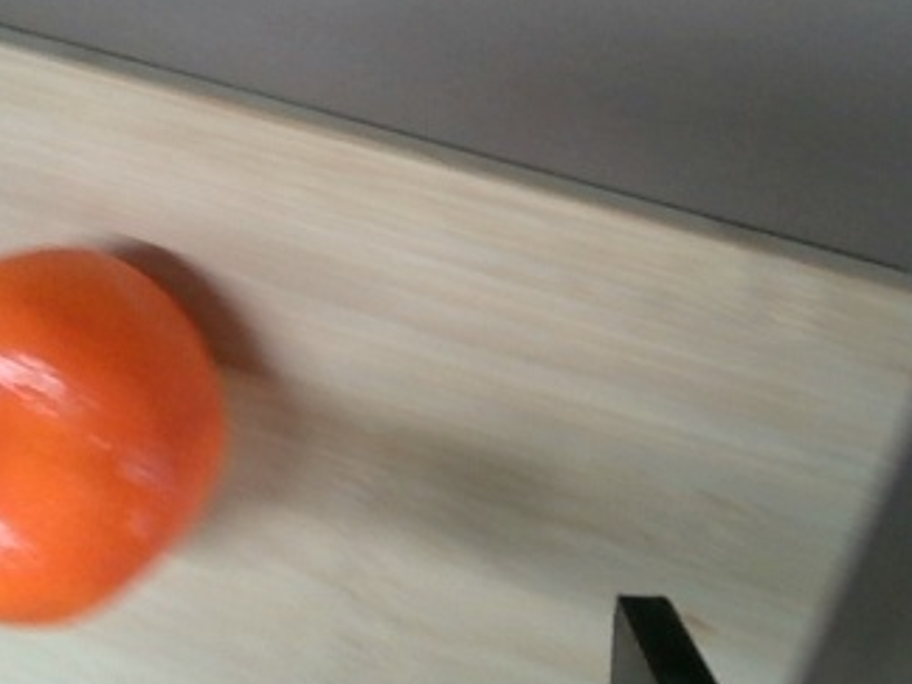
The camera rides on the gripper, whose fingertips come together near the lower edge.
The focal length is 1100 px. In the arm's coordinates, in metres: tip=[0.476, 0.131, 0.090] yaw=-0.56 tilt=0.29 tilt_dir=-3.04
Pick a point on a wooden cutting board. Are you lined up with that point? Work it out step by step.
Wooden cutting board: at (522, 432)
Going straight down, the gripper lands at: (401, 421)
Gap right in the image ≈ 0.026 m
Gap up in the image ≈ 0.000 m
Image right, in the arm's axes = (cos(yaw), sin(yaw)) = (cos(-0.56), sin(-0.56)) = (0.847, -0.531)
Image up, in the arm's axes = (-sin(yaw), cos(yaw)) = (0.531, 0.847)
Move = gap right × image right + gap up × image up = 0.026 × (0.847, -0.531) + 0.000 × (0.531, 0.847) = (0.022, -0.014) m
Target = tip + move = (0.476, 0.131) + (0.022, -0.014) = (0.498, 0.117) m
Distance to move = √(0.022² + (-0.014)²) = 0.026 m
Lined up (within 0.02 m)? 0.026 ≥ 0.02, so no
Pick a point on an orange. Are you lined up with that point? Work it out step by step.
Orange: at (35, 437)
Going straight down, the gripper lands at: (401, 421)
Gap right in the image ≈ -0.058 m
Gap up in the image ≈ 0.017 m
Image right, in the arm's axes = (cos(yaw), sin(yaw)) = (cos(-0.56), sin(-0.56)) = (0.847, -0.531)
Image up, in the arm's axes = (-sin(yaw), cos(yaw)) = (0.531, 0.847)
Move = gap right × image right + gap up × image up = -0.058 × (0.847, -0.531) + 0.017 × (0.531, 0.847) = (-0.040, 0.045) m
Target = tip + move = (0.476, 0.131) + (-0.040, 0.045) = (0.436, 0.176) m
Distance to move = √((-0.040)² + 0.045²) = 0.060 m
Lined up (within 0.02 m)? 0.060 ≥ 0.02, so no
